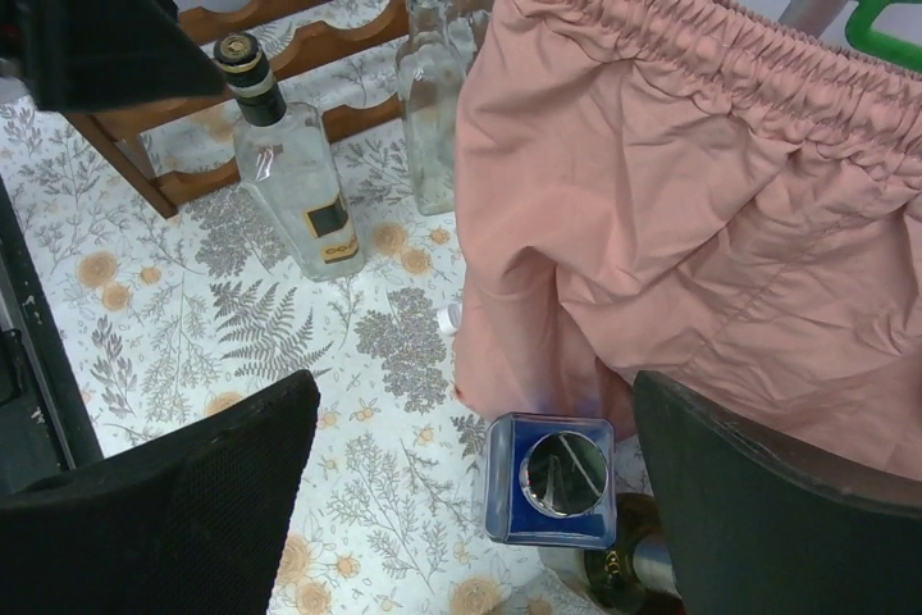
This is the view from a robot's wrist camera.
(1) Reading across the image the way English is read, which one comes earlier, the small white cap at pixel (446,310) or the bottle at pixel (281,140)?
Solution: the bottle
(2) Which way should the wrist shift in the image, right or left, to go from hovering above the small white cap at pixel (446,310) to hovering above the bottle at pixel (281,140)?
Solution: left
